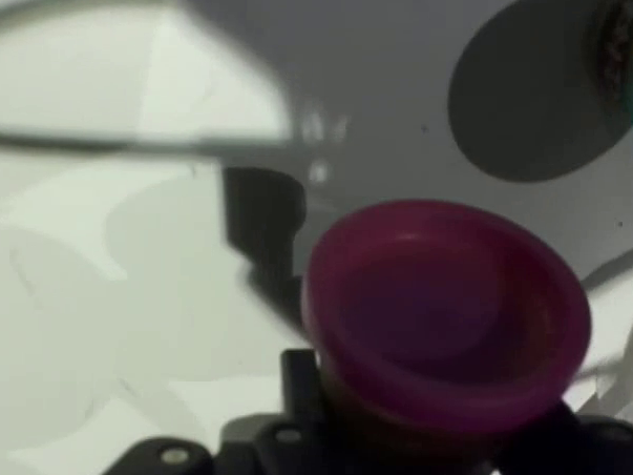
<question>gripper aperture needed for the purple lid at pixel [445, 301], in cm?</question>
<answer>5 cm wide.</answer>
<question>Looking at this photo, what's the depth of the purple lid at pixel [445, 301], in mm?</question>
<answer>The camera is 143 mm from the purple lid at pixel [445, 301].</answer>
